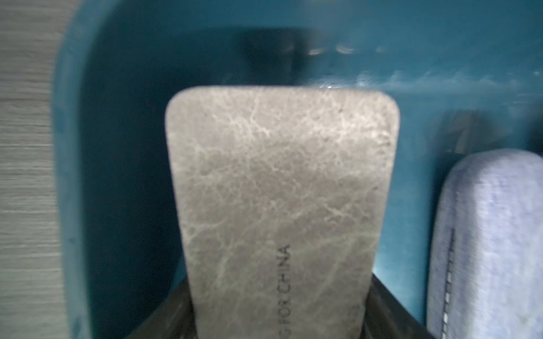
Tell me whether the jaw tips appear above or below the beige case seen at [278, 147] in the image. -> Below.
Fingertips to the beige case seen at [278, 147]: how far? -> 6.8 centimetres.
